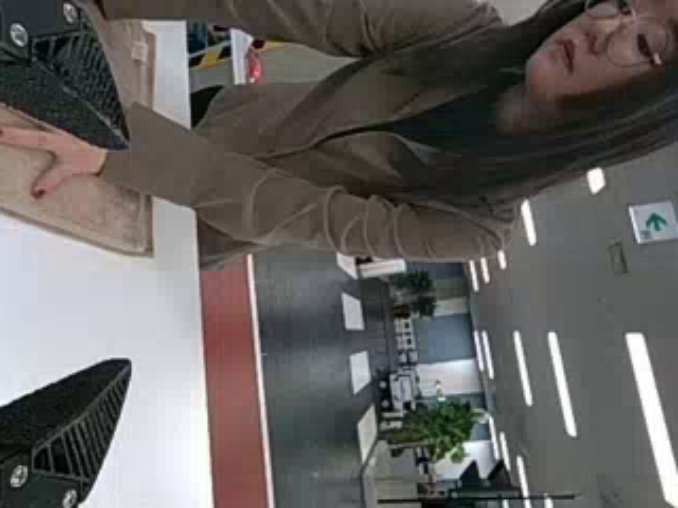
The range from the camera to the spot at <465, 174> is 24 inches.
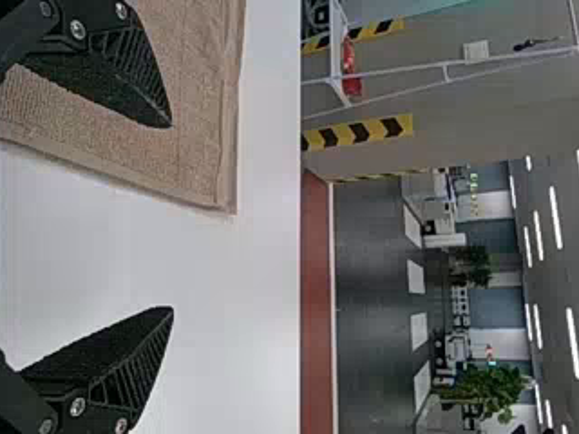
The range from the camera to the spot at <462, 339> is 331 inches.
